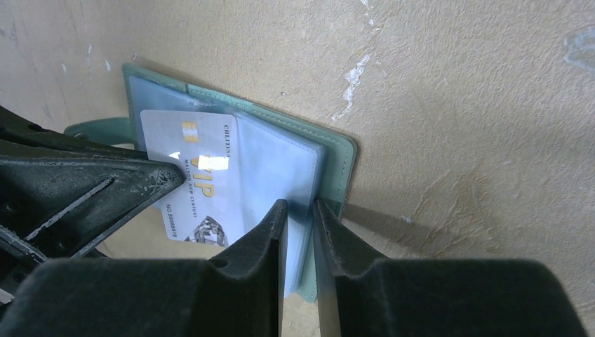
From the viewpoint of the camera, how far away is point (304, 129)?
14.2cm

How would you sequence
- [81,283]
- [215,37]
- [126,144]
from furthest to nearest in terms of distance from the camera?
1. [126,144]
2. [215,37]
3. [81,283]

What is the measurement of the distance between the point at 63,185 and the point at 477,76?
192 mm

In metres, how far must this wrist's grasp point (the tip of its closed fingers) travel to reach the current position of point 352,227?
0.03

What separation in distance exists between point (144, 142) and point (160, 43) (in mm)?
70

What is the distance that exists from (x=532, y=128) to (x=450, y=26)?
4.2 centimetres

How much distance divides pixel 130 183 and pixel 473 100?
0.549 feet

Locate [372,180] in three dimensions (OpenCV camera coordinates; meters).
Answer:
(0.031, 0.003, 0.134)

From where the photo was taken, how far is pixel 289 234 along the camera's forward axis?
161 millimetres

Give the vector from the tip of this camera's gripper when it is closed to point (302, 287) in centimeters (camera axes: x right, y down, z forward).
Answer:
(0.1, 5.4, 3.4)

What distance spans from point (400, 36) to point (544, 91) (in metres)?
0.05

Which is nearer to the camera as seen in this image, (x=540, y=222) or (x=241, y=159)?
(x=540, y=222)

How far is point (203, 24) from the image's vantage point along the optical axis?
153mm

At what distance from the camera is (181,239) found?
203 mm

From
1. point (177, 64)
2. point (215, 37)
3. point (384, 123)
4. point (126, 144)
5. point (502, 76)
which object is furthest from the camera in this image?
point (126, 144)

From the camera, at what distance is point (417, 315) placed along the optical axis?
30 millimetres

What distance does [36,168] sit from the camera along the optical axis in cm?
14.6

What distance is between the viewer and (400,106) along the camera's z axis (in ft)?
0.38

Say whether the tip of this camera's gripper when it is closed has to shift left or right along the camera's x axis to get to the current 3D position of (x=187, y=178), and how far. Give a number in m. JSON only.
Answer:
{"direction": "left", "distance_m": 0.066}

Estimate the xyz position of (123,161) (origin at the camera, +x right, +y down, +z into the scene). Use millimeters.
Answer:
(-95, -6, 160)

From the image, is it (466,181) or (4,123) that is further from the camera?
(4,123)

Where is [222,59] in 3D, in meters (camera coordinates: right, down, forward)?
(-0.041, -0.058, 0.155)

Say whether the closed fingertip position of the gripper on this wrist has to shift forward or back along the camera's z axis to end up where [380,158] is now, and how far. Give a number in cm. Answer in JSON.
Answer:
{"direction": "back", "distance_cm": 2.2}

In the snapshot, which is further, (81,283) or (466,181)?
(466,181)

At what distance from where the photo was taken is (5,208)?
0.15m

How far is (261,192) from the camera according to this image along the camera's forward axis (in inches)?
6.39

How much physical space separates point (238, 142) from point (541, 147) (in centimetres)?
12.7
